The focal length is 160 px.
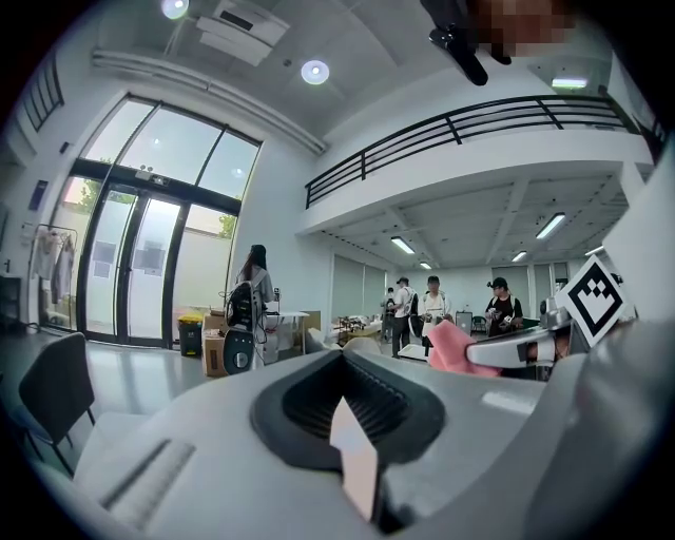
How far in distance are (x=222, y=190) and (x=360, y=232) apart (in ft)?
9.57

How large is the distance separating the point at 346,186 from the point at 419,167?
135.0 cm

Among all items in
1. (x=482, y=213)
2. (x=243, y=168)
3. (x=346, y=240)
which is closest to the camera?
(x=482, y=213)

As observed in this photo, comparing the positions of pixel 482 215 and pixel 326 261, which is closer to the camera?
pixel 482 215

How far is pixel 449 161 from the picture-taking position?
4.477 ft

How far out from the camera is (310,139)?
3.04m

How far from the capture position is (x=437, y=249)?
408.8 cm

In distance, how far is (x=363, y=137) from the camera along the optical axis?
256.6cm

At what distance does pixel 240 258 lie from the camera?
2.39 meters

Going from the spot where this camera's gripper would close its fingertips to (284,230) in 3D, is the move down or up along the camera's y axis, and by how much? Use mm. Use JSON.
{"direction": "up", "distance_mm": 878}

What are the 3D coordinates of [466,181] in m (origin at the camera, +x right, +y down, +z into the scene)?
(1.394, -0.997, 1.339)

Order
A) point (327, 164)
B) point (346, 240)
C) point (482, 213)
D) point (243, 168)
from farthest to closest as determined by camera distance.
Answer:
point (346, 240) > point (327, 164) > point (243, 168) > point (482, 213)

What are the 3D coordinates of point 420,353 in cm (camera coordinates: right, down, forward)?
(86.0, 87.2, 149.3)

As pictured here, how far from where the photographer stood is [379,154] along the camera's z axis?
7.358 ft

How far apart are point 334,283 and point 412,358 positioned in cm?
279.1

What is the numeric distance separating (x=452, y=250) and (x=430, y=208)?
2401mm

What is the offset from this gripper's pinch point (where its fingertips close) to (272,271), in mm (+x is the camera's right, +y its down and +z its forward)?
(-1225, -69, 2656)

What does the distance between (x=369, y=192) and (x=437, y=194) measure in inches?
39.61

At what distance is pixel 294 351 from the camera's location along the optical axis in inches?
98.66

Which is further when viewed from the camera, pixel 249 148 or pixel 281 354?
pixel 249 148

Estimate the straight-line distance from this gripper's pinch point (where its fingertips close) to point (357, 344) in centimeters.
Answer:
108.6

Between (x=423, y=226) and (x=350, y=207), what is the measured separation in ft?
4.55

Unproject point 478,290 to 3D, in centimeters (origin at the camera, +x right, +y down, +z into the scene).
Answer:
(471.2, 61.8, 441.4)

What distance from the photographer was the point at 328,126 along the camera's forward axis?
297.2 cm

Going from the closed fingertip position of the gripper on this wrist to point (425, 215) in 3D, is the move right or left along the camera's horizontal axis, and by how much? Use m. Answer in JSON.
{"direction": "right", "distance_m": 1.514}

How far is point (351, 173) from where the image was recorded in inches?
99.28

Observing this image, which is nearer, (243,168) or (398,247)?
(243,168)
